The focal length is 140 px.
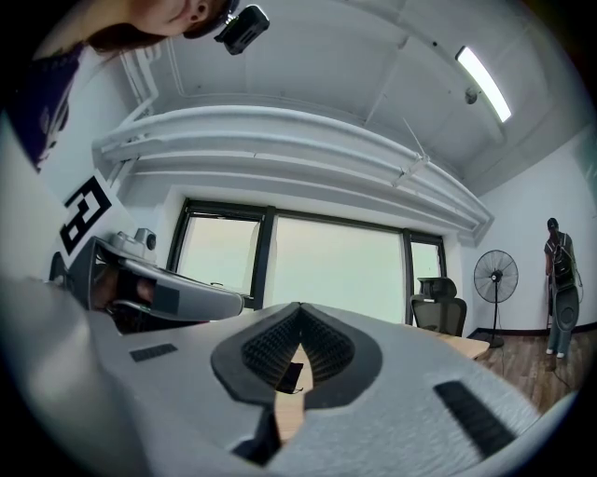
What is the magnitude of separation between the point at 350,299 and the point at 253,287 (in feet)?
3.076

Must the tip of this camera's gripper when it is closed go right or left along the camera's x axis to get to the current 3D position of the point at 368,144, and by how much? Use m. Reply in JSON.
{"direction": "right", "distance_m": 0.455}

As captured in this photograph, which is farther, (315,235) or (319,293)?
(315,235)

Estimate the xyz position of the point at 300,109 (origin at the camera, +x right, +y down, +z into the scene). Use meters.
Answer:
(-0.006, -1.513, 1.355)

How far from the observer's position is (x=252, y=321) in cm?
7.0

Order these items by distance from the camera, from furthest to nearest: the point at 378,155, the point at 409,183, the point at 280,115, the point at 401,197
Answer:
the point at 401,197, the point at 409,183, the point at 378,155, the point at 280,115

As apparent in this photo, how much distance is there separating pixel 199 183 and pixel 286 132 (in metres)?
0.850

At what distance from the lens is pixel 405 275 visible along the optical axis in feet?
4.693

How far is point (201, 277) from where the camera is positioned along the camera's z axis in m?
1.132

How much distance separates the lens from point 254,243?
1.275 m

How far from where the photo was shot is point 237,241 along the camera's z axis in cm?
127.0

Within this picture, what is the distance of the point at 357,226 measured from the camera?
1512 millimetres

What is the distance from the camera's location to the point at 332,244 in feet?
4.711

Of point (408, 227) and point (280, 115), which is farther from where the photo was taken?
point (408, 227)

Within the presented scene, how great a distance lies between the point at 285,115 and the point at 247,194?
69.1 cm

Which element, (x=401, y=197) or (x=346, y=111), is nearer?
(x=401, y=197)

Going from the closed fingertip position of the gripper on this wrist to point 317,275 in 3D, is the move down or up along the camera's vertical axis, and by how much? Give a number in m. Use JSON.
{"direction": "down", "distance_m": 0.336}

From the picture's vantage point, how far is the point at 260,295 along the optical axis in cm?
109.7

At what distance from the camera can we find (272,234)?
130.5 centimetres

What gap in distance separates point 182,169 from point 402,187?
2.144 metres

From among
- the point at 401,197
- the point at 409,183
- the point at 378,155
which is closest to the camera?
the point at 378,155

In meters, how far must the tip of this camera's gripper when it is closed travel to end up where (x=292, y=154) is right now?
1.042

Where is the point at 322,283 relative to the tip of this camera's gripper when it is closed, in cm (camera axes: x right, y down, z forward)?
(20.9, 41.6, 119.3)

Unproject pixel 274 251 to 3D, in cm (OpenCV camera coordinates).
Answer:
(-25.3, 15.3, 131.3)

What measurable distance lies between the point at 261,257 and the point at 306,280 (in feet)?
1.540

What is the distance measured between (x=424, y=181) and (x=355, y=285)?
1.242m

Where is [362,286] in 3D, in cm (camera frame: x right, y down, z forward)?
(63.8, 53.9, 135.1)
